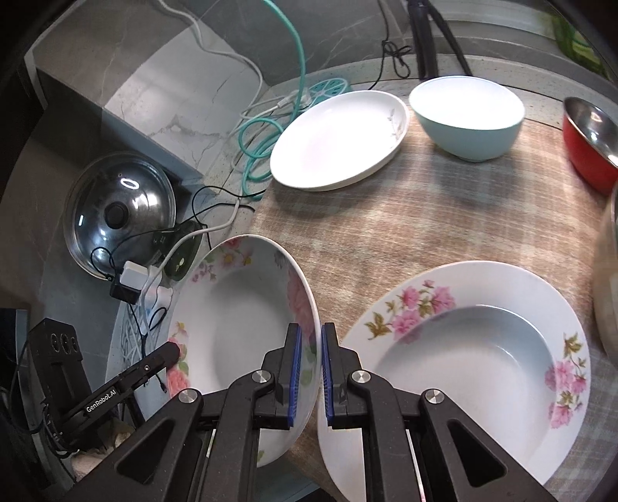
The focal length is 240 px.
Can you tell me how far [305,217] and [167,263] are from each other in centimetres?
35.8

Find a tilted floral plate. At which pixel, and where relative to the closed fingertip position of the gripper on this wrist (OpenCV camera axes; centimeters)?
(239, 328), offset (-6.1, 1.4, 6.2)

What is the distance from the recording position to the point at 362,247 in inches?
8.14

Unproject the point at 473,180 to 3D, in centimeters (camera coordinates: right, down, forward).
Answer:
(14.6, -7.8, 16.8)

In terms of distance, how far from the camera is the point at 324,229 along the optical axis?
0.774 feet

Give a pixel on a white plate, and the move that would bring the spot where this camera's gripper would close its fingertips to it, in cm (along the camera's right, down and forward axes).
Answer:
(340, 139), offset (3.7, -20.0, 14.3)

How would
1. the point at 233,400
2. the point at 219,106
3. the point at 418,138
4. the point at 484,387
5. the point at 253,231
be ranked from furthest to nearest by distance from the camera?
the point at 219,106, the point at 253,231, the point at 418,138, the point at 484,387, the point at 233,400

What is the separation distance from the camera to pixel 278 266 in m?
0.163

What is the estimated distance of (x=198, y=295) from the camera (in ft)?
0.691

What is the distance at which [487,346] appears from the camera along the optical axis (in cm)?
12.4

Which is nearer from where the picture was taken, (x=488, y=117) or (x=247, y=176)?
(x=488, y=117)

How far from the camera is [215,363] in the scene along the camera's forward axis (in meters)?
0.194

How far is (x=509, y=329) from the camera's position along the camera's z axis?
113 millimetres

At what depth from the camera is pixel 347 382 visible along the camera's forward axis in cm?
7.7

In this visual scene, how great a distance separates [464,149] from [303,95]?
1.046ft

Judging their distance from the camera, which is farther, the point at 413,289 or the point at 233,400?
the point at 413,289

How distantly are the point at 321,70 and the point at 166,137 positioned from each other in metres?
0.338

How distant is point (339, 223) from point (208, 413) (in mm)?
199

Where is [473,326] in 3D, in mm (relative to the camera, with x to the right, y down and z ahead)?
(109, 39, 129)

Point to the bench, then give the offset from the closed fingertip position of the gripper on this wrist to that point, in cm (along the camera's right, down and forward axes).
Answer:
[406, 232], offset (8.0, -6.6, 6.0)

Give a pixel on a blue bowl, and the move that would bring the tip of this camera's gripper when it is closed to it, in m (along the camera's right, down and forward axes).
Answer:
[467, 116], offset (0.121, -0.154, -0.002)
